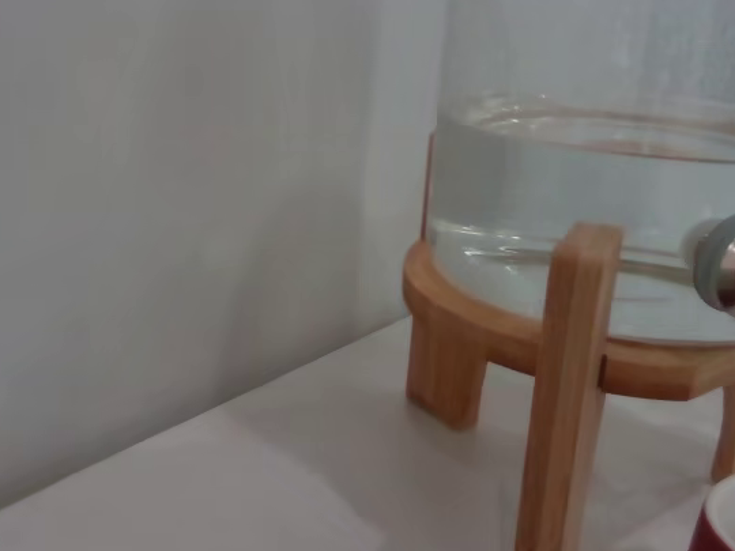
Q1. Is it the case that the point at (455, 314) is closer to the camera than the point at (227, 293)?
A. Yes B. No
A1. A.

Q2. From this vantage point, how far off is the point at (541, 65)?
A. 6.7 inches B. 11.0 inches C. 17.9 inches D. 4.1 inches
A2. B.

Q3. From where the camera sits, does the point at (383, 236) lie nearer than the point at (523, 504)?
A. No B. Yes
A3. A.

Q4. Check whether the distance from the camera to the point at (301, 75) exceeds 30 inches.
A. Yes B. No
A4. B.

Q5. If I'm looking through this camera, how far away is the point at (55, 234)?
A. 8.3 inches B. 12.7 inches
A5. B.

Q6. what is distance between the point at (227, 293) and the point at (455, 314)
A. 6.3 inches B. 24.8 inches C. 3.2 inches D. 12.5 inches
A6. A.

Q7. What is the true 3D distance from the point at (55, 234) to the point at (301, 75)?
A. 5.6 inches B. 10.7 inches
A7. A.

